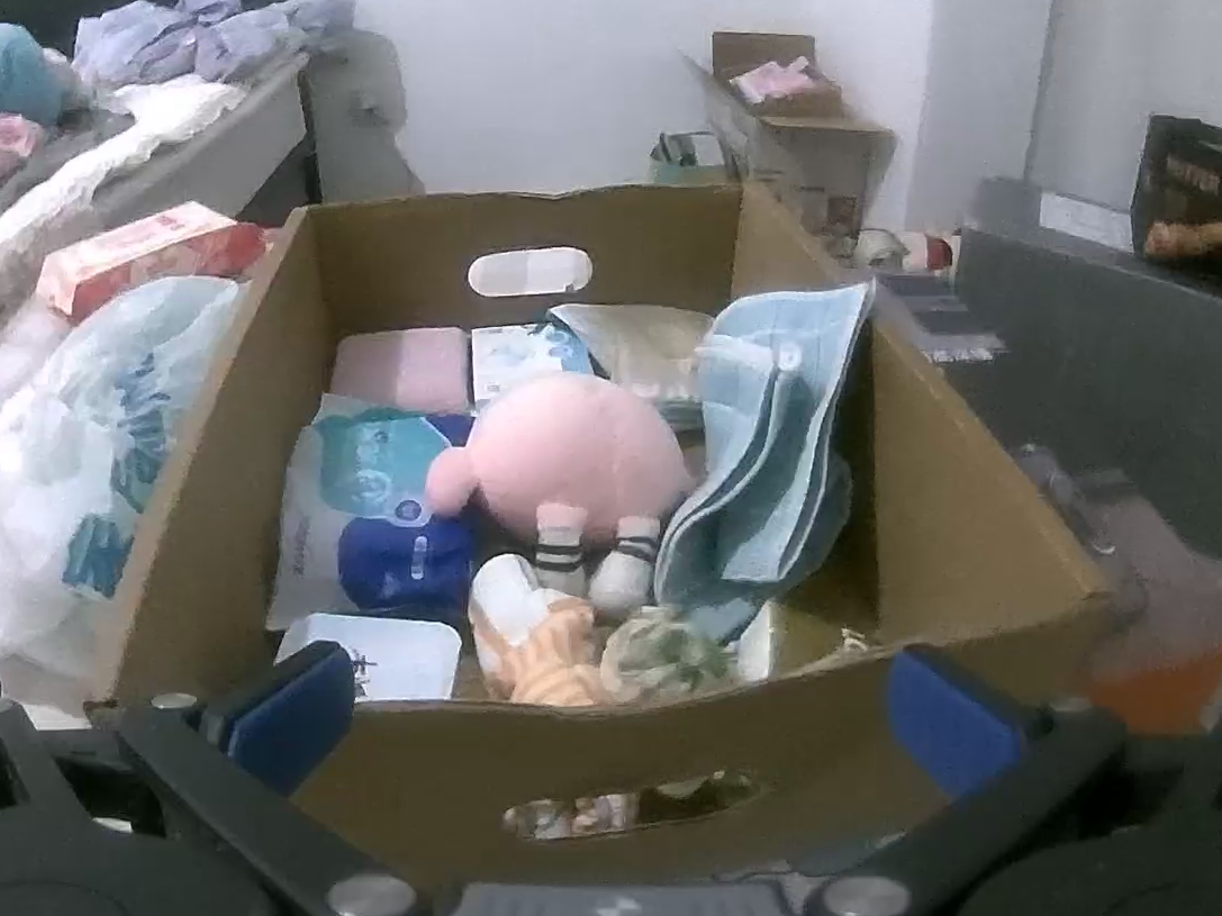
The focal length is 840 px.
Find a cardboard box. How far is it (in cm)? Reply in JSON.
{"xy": [190, 238], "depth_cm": 62.8}
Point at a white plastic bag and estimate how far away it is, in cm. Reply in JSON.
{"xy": [41, 517], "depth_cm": 27.3}
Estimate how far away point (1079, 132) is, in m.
1.38
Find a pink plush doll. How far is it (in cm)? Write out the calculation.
Pixel: (571, 462)
Opposite edges: (480, 416), (659, 537)
Apparent span = sqrt((659 - 480)^2 + (537 - 416)^2) = 216 px
Real span ≈ 9.7 cm
Depth = focal length * real span / apparent span = 840 * 9.7 / 216 = 37.7 cm
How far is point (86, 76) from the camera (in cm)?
130.9
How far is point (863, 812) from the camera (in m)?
0.26
